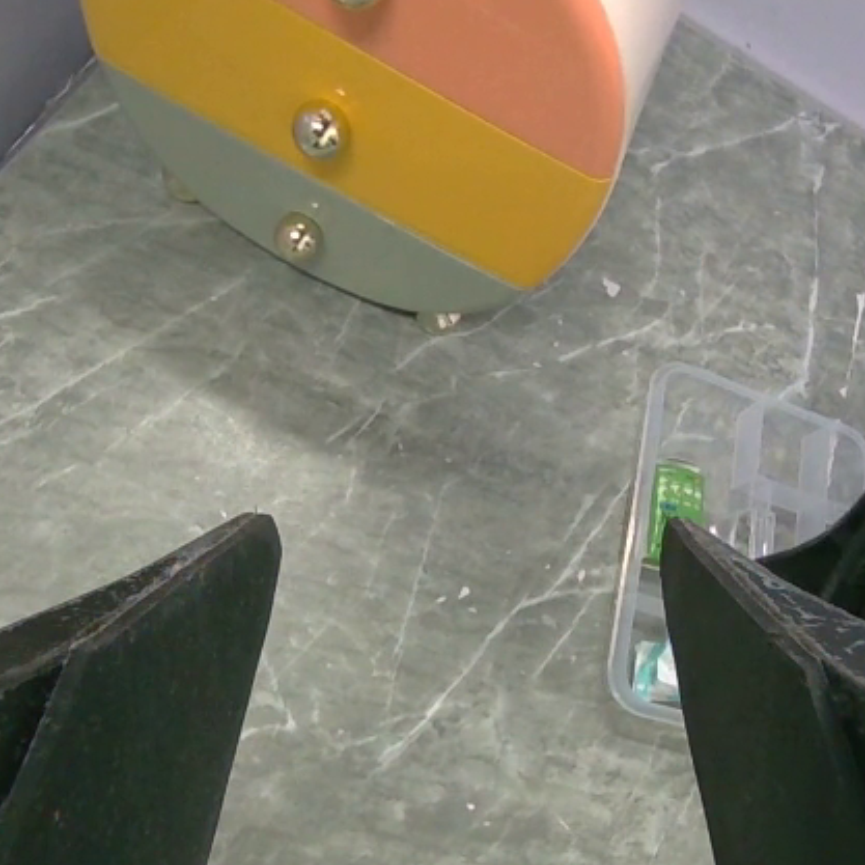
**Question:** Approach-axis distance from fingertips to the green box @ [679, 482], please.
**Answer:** Approximately 19.7 cm.

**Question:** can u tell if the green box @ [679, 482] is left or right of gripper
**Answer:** Right.

